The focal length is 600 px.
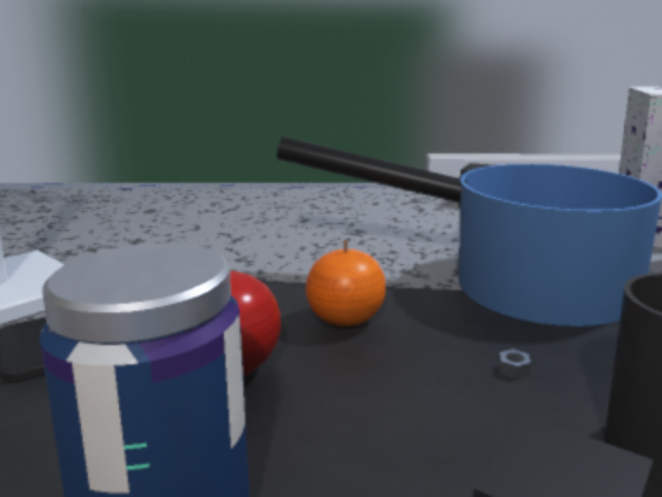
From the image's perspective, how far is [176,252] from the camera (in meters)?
0.259

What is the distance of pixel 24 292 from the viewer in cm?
51.1

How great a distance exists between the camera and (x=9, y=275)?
1.791 ft

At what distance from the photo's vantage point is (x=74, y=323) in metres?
0.216

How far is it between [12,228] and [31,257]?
0.160 meters

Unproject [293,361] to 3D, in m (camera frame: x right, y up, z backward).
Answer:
(-0.024, -0.077, -0.426)

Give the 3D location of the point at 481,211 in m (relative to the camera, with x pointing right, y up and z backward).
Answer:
(0.122, 0.030, -0.475)

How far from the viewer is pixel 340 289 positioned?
0.441m

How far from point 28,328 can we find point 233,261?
0.629ft

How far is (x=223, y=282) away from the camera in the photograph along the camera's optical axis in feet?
0.775

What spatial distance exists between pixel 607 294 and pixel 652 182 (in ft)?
0.725

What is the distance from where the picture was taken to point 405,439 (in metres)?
0.342

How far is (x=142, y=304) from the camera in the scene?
0.214 m
